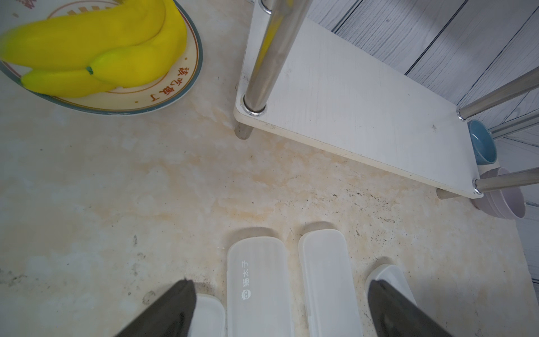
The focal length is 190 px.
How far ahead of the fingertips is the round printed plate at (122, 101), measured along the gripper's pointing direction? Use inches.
Still 6.5 in.
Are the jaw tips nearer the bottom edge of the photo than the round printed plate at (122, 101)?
Yes.
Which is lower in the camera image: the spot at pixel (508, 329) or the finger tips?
In the camera image, the spot at pixel (508, 329) appears lower than the finger tips.
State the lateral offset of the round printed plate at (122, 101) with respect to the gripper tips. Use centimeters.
Estimate: 17.4 cm to the left.
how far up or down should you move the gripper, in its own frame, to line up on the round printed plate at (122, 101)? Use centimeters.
You'd move 6.5 cm up.
